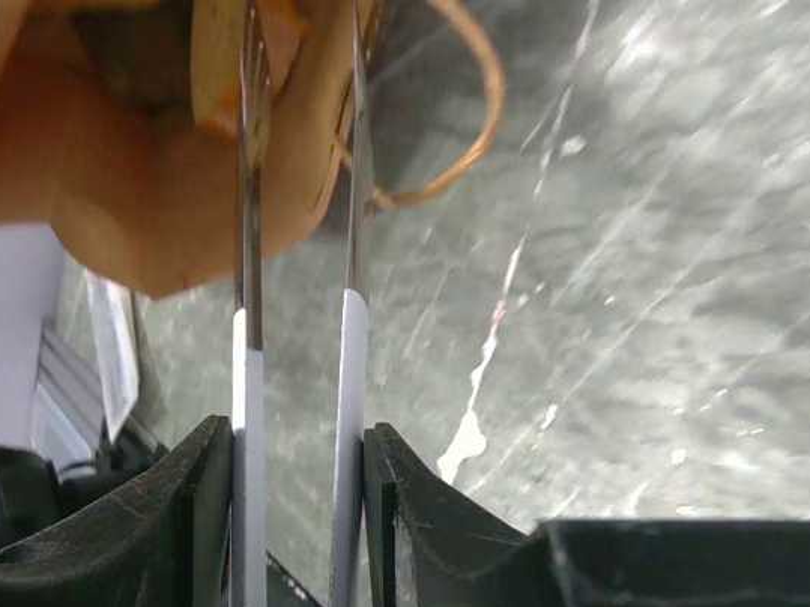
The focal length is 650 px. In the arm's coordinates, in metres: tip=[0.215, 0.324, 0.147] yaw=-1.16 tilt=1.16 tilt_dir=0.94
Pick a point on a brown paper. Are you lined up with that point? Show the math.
Brown paper: at (26, 157)
Spot straight below the gripper: (598, 419)
Gap right in the image: about -0.213 m
Gap up in the image: about 0.124 m
Image right, in the arm's axes = (cos(yaw), sin(yaw)) = (cos(-1.16), sin(-1.16)) = (0.399, -0.917)
Image up, in the arm's axes = (-sin(yaw), cos(yaw)) = (0.917, 0.399)
Move = gap right * image right + gap up * image up = -0.213 * (0.399, -0.917) + 0.124 * (0.917, 0.399) = (0.029, 0.245) m
Target = tip + move = (0.215, 0.324) + (0.029, 0.245) = (0.244, 0.569) m
Length of the move = sqrt(0.029^2 + 0.245^2) = 0.247 m
Lined up (within 0.02 m)? 0.247 >= 0.02, so no
